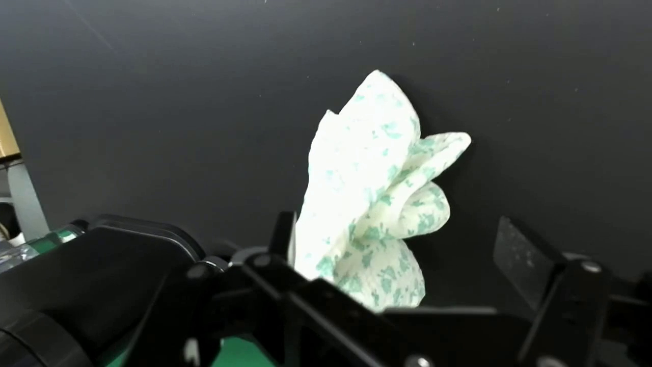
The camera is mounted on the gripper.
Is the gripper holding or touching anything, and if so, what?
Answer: It appears to be touching the patterned cloth.
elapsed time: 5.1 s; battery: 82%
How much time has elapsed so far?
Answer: The elapsed time is 5.1 s.
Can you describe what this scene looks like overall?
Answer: A crumpled piece of white fabric with a green floral pattern sits on a dark, nearly black surface. Black gripper parts fill the bottom of the view, and a few other objects are partly visible at the left edge.
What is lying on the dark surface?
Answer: A crumpled white and green cloth is on the dark surface.
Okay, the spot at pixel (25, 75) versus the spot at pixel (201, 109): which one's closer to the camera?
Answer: spot at pixel (201, 109)
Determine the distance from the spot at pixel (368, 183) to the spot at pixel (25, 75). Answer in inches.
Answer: 25.5
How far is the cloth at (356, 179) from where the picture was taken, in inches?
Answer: 10.8
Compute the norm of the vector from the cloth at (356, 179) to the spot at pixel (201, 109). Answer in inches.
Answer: 11.2
